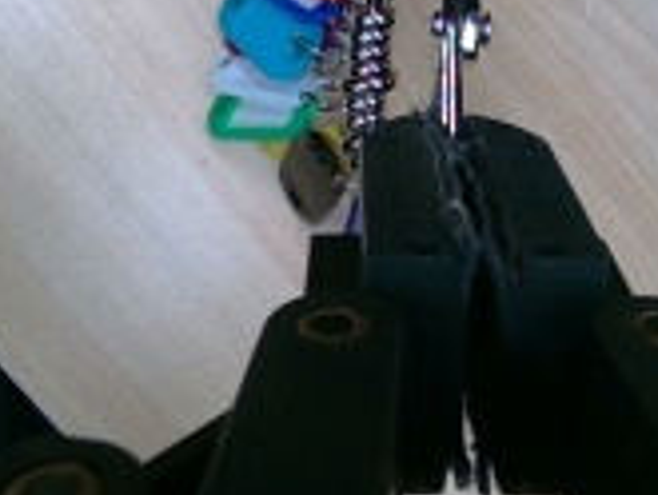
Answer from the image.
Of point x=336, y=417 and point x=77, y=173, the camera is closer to point x=336, y=417.
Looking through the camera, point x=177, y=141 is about 0.27 m away.
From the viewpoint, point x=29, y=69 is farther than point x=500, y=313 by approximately 0.19 m.
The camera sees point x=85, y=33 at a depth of 0.26 m.
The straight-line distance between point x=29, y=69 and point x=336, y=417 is 0.23 m.
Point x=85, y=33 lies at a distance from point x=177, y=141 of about 0.04 m.
